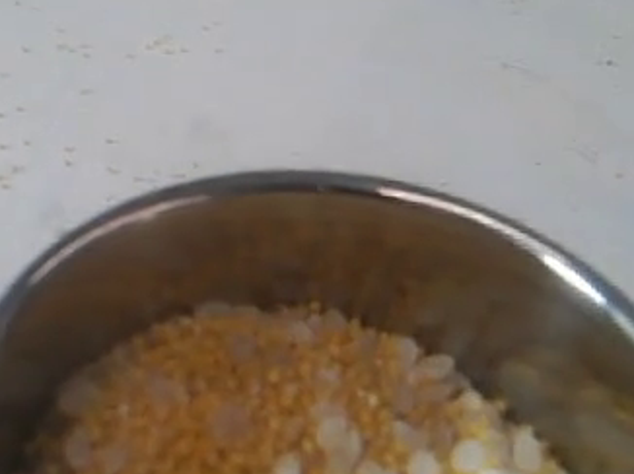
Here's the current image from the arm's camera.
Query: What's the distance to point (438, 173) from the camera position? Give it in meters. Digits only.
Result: 0.238
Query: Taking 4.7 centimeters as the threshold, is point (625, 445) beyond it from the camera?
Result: yes
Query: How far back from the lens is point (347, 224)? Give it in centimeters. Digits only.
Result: 11.0
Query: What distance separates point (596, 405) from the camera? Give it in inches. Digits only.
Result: 4.0
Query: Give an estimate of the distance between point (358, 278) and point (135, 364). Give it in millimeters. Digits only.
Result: 28
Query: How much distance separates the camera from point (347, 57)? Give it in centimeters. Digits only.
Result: 27.7
